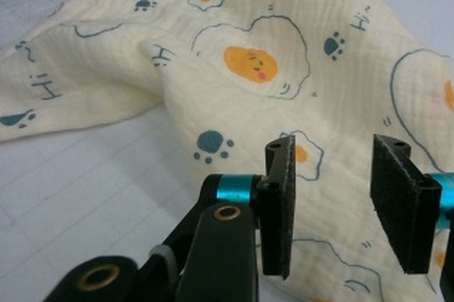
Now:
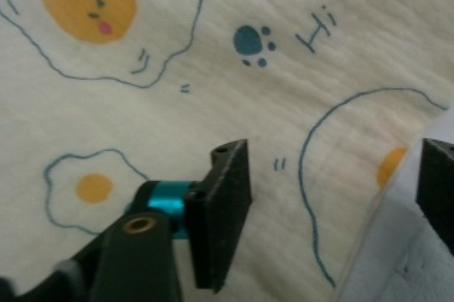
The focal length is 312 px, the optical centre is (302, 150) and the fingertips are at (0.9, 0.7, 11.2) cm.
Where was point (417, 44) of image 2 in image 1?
[316, 56]
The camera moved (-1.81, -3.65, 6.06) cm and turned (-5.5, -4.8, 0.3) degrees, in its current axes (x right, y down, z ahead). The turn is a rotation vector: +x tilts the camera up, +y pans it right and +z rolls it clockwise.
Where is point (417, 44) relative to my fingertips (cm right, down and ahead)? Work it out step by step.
Same point in image 1: (316, 56)
Lens distortion: small
Corrected for the turn = (316, 56) rotated by (5.5, 4.8, -0.3) degrees = (343, 21)
Parallax in x = 343 − 417 = -74 px
Pixels from centre = 343 − 302 = 41 px
Depth = (focal length × move right − pixels from centre × move ahead) / parallax = (312 × (-1.81) − 41 × 6.06) / (-74) = (-564.72 − 248.46) / (-74) = -813.18 / (-74) = 11.0 cm
Right of the camera = (x − centre x) × depth / focal length = (417 − 302) × 11.0 / 312 = 4.1 cm
Down from the camera = (y − centre y) × depth / focal length = (44 − 150) × 11.0 / 312 = -3.7 cm
From the fingertips = (right, down, depth) − fingertips = (4.1, -3.7, 11.0) − (0.9, 0.7, 11.2) = (3.2, -4.4, -0.2) cm
Between the fingers? no
